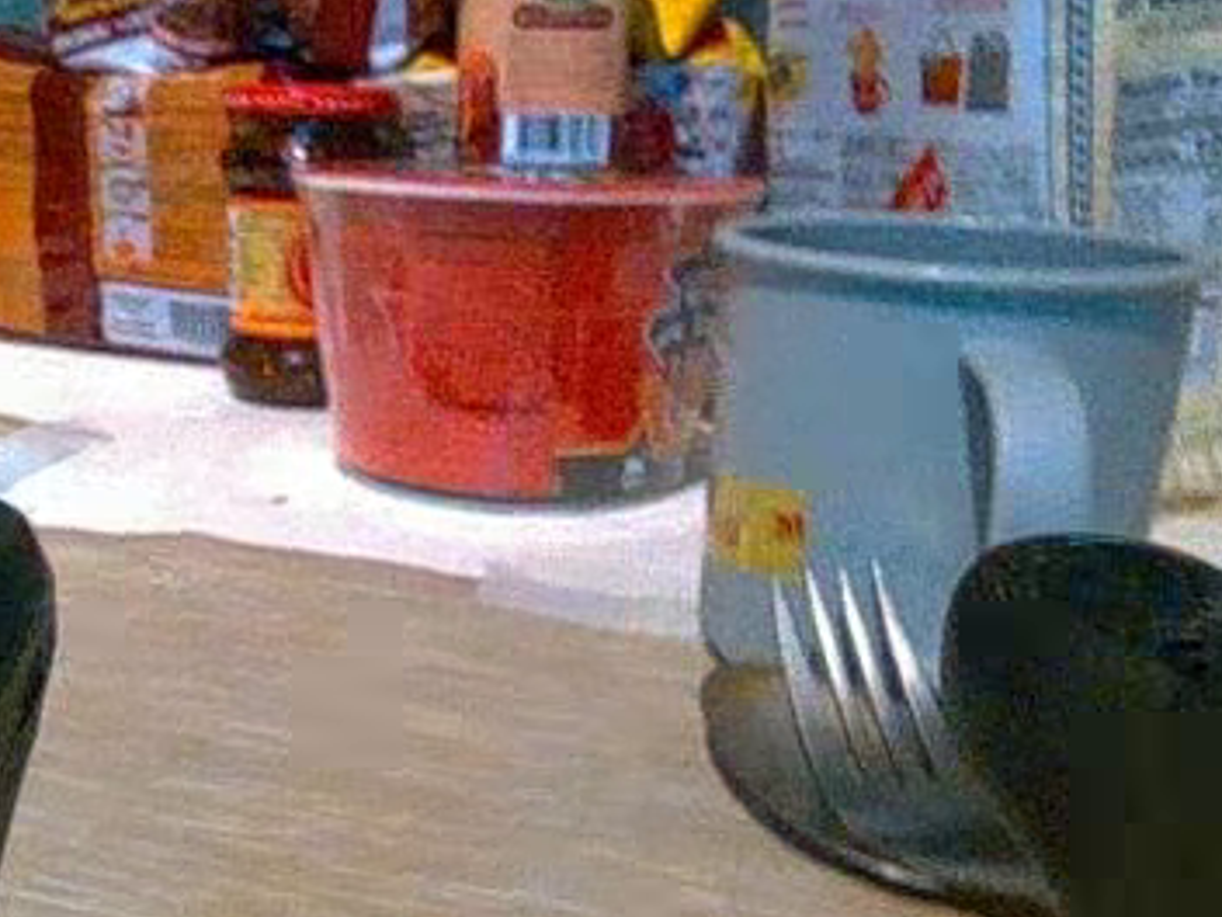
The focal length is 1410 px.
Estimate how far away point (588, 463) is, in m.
0.360
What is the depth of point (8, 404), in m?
0.479
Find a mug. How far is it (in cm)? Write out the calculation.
Location: (952, 387)
Edges: (719, 435), (1163, 454)
Span in the image = sqrt((1163 - 719)**2 + (454 - 435)**2) = 444 px
Actual span ~ 7.1 cm
Depth = focal length * actual span / span in the image = 1410 * 7.1 / 444 = 22.5 cm
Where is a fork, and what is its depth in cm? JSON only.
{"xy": [932, 838], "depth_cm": 19.2}
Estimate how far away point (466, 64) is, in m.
0.391
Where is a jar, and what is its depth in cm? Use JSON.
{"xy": [282, 123], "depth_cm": 45.8}
